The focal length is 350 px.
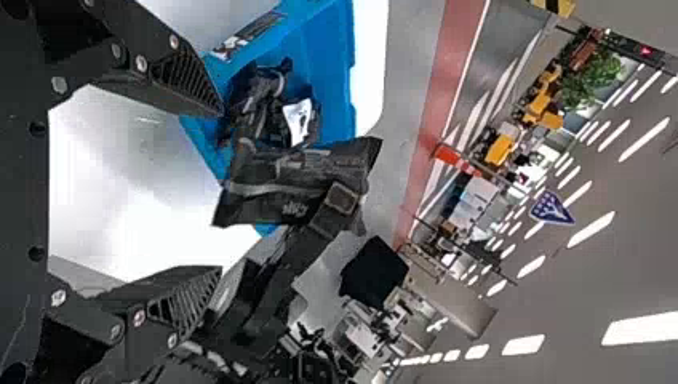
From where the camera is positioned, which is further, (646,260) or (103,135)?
(646,260)

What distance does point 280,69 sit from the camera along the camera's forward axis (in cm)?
43.4

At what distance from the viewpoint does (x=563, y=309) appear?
4.524 meters

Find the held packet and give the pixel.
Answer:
(275, 188)

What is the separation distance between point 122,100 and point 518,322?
6.199m

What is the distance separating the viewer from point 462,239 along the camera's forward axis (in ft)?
25.128

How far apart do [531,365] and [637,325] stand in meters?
1.623

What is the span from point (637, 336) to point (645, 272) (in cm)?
91.8

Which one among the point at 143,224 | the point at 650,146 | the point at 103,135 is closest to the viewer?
the point at 103,135

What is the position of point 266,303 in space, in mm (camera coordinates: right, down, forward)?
(-61, 94, 289)

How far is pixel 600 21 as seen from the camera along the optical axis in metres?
1.944

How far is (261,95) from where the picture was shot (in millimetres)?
416

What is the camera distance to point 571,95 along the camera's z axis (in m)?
8.452

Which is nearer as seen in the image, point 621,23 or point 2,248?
point 2,248

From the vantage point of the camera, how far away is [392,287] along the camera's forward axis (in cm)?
477.9

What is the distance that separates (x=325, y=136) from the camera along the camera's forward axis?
0.635m

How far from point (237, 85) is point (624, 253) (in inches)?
204.86

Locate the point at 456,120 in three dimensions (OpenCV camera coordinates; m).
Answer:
(1.672, -1.000, 4.935)
